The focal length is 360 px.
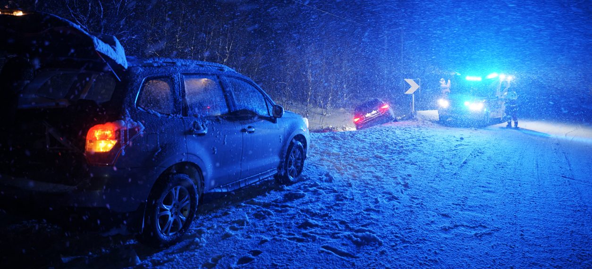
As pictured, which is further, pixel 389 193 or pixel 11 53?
pixel 389 193

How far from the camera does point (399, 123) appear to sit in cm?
1678

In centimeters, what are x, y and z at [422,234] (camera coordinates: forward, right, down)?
(397, 139, 110)

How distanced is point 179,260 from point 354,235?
1.80 m

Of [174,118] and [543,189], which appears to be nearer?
[174,118]

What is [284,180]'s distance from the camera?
227 inches

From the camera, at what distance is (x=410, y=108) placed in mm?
24703

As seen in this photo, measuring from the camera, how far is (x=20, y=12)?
116 inches

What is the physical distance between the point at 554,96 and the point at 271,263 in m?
48.8

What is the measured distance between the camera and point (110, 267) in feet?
9.91

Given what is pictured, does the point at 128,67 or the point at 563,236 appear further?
the point at 563,236

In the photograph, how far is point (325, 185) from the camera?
19.7 ft

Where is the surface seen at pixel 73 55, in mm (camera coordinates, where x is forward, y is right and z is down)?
(3156, -1948, -692)

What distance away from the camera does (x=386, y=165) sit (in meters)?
7.80

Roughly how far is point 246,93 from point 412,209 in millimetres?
2744

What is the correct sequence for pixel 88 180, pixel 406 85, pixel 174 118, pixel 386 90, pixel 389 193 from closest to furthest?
1. pixel 88 180
2. pixel 174 118
3. pixel 389 193
4. pixel 406 85
5. pixel 386 90

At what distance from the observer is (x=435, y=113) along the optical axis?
79.9ft

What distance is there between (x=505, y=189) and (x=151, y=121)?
5644 mm

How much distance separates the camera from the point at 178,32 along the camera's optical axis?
2578 centimetres

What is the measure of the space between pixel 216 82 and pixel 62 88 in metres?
1.60

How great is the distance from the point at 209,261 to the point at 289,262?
0.72m

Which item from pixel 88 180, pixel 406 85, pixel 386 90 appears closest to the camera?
pixel 88 180

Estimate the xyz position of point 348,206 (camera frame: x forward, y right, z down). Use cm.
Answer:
(488, 71, 98)
